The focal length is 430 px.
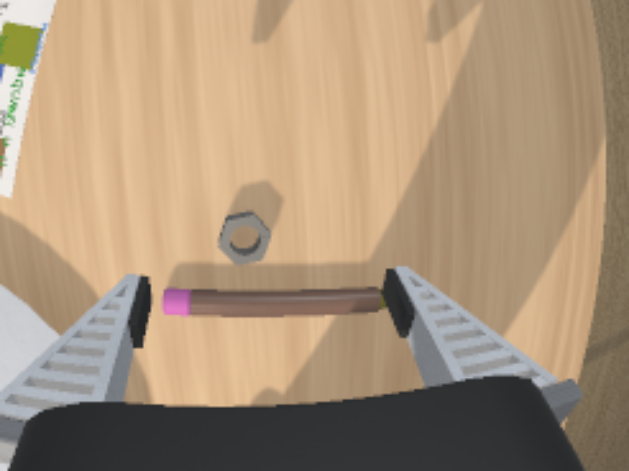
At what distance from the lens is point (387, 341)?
0.211 meters

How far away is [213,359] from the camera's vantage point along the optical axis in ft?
0.638

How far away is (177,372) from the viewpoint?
7.59 inches

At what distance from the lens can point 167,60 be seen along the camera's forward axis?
6.21 inches

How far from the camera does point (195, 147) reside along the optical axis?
0.169 meters

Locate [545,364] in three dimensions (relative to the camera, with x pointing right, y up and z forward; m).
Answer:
(0.148, -0.087, 0.244)

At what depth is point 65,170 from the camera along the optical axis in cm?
16.0

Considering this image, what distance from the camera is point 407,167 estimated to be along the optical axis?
191 millimetres

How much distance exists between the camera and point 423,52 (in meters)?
0.180

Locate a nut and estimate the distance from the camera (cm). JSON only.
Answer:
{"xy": [244, 252], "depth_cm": 17.9}

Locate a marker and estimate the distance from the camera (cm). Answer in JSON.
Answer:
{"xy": [272, 303], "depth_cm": 18.1}
